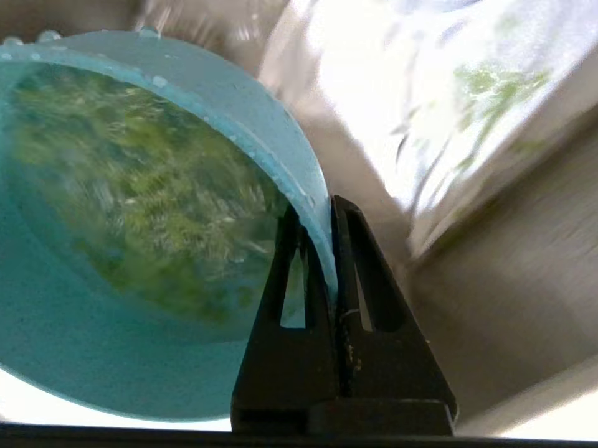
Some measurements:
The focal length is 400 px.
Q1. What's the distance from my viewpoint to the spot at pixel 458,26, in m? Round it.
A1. 0.33m

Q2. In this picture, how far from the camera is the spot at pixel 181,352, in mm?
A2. 167mm

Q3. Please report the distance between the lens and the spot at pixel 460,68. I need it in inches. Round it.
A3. 13in

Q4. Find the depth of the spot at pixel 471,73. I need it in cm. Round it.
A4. 34cm

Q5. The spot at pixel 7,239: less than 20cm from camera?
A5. yep

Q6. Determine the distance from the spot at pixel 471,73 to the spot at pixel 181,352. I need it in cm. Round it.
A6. 32cm

